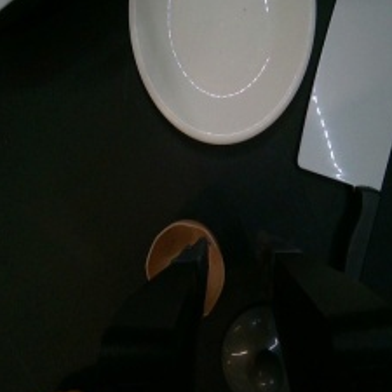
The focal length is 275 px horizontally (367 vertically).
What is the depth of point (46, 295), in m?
0.184
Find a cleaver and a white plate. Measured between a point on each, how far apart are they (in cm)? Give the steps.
Cleaver: at (364, 89), depth: about 16.1 cm
White plate: at (224, 63), depth: about 16.0 cm
Gap in the image plane: about 8.5 cm
Depth gap = 16.1 - 16.0 = 0.1 cm
Straight-line distance = sqrt(gap in the image plane^2 + depth gap^2) = sqrt(8.5^2 + 0.1^2) = 8.5 cm
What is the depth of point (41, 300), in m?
0.184
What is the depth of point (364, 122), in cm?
16.3
